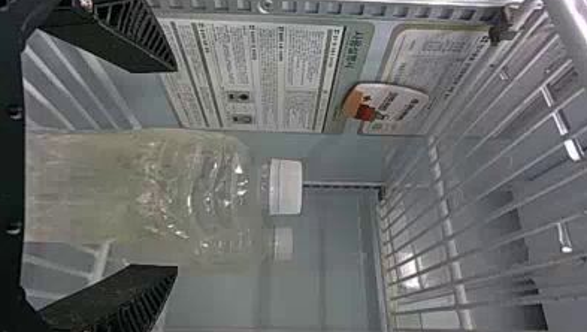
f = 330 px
Q1. How long would a straight line from the surface at 410,284 to the surface at 299,48 be?
A1. 278 mm

Q2. How long would a straight line from the surface at 144,289 to the surface at 351,192 be?
A2. 341 mm

Q3. How long would a straight line from the surface at 366,220 to the surface at 417,118 be?
A3. 205 mm

Q4. what depth is the surface at 424,18 at
A4. 208 mm

Q5. The surface at 366,220 or the surface at 417,118: which one is nearer the camera?
A5. the surface at 417,118

Q6. Depth order question: does the surface at 351,192 come after the surface at 410,284 going away from the camera?
A6. yes

Q7. hey which is further back, the surface at 299,48 or the surface at 144,289
A7. the surface at 299,48

